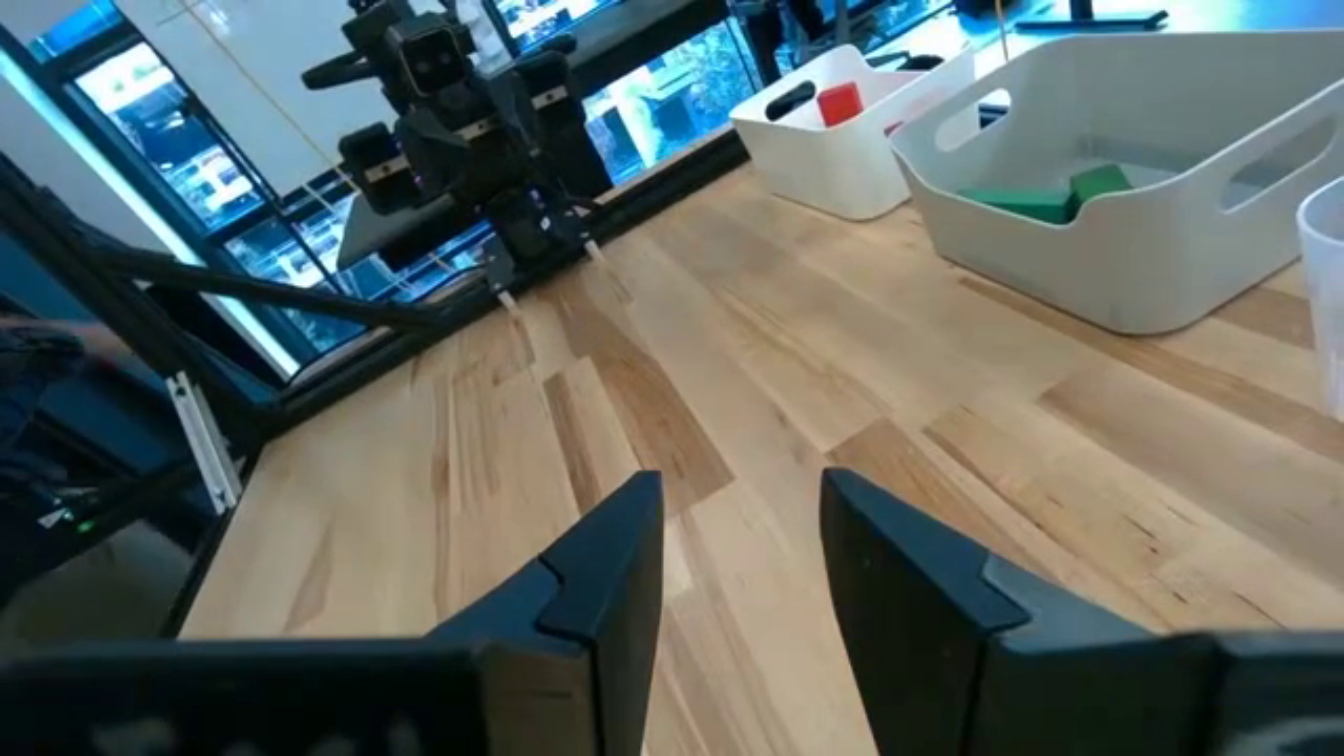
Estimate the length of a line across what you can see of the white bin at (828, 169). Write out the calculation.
Physical size ≈ 19.4 cm
Edge pixels: (768, 184), (973, 64)
Size in pixels = √((973 − 768)² + (184 − 64)²) = 238 px
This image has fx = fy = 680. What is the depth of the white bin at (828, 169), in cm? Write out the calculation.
Depth = focal length × physical size / size in pixels = 680 × 19.4 / 238 = 55.4 cm
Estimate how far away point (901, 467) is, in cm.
31.9
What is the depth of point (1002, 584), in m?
0.067
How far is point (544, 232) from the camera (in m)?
0.741
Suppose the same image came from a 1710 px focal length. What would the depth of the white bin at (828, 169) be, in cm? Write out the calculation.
Depth = focal length × physical size / size in pixels = 1710 × 19.4 / 238 = 139.4 cm
